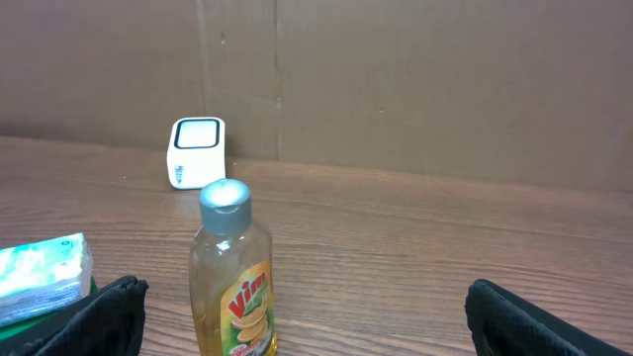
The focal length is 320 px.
To center the gripper on the bottle located at (231, 248), go left or right?

I'd say left.

The bottle located at (231, 248): how far in front of the fingers, along the direction the hand points?

The bottle located at (231, 248) is 3.5 inches ahead.

